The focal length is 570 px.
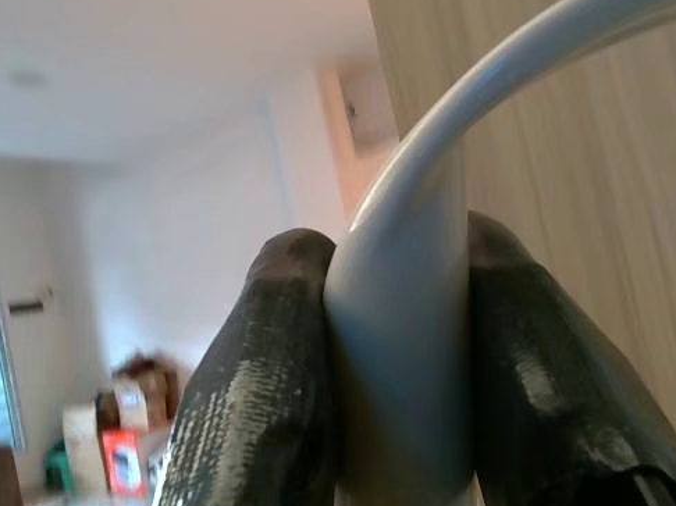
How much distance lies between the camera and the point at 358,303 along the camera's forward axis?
6.8 centimetres

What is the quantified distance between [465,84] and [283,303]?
0.033 meters

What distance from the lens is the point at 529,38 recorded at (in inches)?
2.43

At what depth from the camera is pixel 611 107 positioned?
51.6 centimetres

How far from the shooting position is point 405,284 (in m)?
0.066

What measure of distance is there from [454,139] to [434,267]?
0.015 meters

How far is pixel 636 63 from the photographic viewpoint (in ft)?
1.654

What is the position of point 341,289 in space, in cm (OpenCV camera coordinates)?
(0.0, 0.5, 6.9)

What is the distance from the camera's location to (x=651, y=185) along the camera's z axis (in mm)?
502

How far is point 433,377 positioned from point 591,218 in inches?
20.30

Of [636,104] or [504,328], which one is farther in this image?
[636,104]

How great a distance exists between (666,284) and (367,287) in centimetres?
52.1

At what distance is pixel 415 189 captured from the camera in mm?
64

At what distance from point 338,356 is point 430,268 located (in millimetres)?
16

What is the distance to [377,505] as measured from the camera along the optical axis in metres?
0.074

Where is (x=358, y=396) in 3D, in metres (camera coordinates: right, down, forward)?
(0.002, 0.018, 0.070)

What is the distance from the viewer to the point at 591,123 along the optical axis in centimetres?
52.5

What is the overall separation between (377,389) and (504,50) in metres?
0.042

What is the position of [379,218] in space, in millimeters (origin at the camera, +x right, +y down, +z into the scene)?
(5, -4, 66)

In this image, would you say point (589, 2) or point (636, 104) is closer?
point (589, 2)
